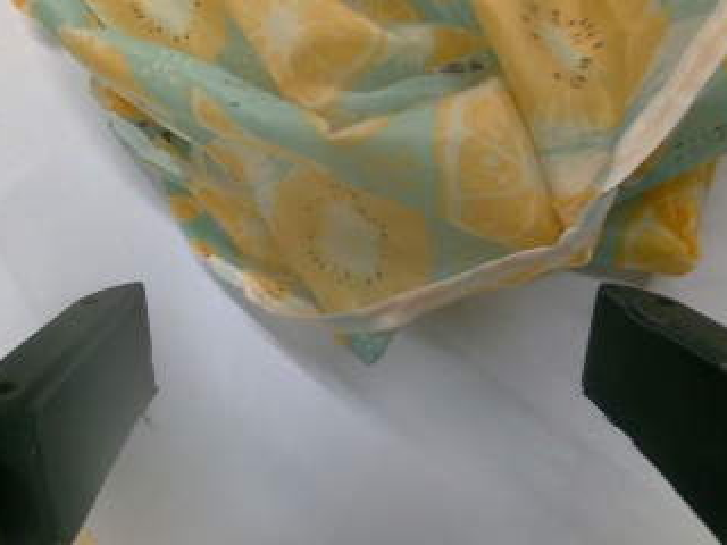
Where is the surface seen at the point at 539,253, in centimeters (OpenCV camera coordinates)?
(3.6, -0.4, 10.4)

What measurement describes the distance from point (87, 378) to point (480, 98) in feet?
0.289

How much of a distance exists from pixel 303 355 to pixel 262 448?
0.113 feet

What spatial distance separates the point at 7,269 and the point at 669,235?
0.242 meters

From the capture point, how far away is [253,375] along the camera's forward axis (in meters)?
0.174

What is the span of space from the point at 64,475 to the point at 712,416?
8.8 cm

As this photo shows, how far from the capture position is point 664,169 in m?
0.129

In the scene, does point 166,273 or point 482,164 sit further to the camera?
point 166,273

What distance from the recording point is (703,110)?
0.119 m

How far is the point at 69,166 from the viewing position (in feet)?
0.670

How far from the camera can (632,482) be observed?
15.4 cm

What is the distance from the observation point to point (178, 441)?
0.171m

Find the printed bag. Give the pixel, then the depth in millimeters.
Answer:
(378, 171), 98 millimeters

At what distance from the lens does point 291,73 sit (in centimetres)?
11.9

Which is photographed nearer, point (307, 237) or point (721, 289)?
point (307, 237)

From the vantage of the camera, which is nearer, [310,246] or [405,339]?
[310,246]

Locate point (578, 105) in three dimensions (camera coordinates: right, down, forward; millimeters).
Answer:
(44, -34, 105)

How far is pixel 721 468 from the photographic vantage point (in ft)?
0.232
